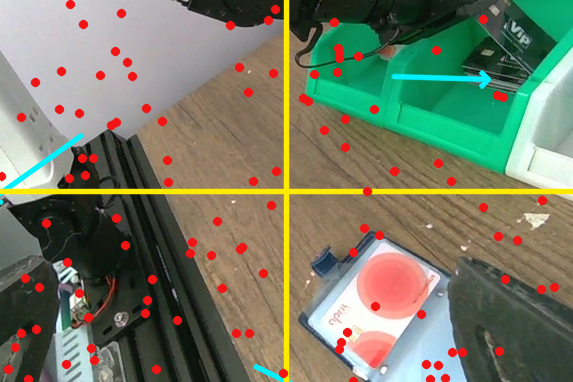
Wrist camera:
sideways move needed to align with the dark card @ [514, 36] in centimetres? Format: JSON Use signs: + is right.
{"right_cm": 24.0}
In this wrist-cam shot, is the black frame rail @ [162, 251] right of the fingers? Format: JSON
{"result": false}
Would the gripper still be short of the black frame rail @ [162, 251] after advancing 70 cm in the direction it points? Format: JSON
{"result": false}
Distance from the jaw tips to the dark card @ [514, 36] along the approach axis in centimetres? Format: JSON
{"result_cm": 31.6}
